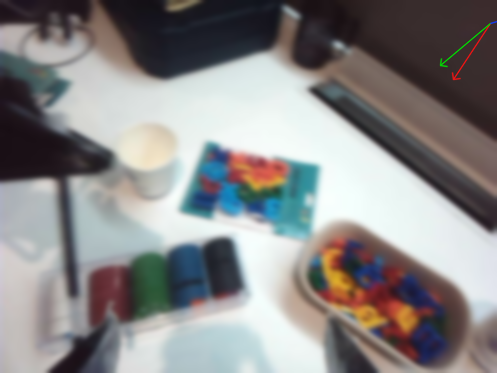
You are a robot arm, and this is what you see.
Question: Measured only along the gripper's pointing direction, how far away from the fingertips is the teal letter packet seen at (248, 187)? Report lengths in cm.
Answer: about 34.9 cm

